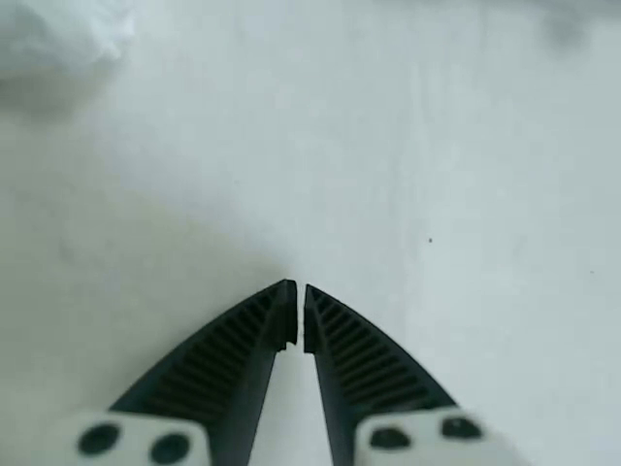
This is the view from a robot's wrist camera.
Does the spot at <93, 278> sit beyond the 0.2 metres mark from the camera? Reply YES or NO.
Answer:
NO
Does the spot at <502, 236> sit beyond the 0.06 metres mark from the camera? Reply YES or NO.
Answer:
YES
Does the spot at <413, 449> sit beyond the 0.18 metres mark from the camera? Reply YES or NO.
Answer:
NO
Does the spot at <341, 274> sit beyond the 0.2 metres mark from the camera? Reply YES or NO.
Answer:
NO
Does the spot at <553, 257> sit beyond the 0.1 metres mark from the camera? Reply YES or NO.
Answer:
YES
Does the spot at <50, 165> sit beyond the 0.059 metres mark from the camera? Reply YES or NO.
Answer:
YES
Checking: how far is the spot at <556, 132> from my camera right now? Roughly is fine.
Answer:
Around 0.14 metres.
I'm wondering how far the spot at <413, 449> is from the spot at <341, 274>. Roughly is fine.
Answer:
About 0.06 metres, straight-line.
